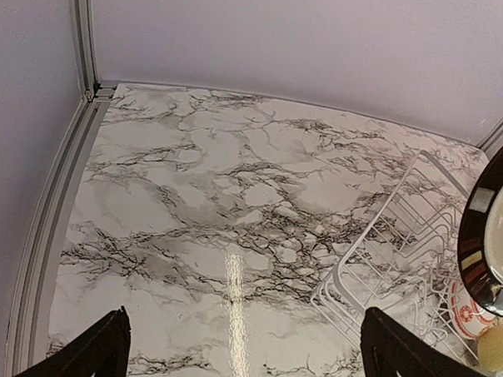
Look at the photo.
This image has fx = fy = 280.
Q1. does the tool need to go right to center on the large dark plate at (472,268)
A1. Yes

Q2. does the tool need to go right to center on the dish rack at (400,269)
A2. Yes

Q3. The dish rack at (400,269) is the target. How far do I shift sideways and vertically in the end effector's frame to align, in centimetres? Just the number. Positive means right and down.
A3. 24.7, 19.5

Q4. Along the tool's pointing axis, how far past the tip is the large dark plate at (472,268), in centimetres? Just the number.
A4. 9.3

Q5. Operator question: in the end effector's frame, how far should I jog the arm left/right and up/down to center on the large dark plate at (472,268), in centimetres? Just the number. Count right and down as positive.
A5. 23.4, 8.0

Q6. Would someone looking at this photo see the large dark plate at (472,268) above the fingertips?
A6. Yes

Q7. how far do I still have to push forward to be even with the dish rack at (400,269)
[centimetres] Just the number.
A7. 22.7

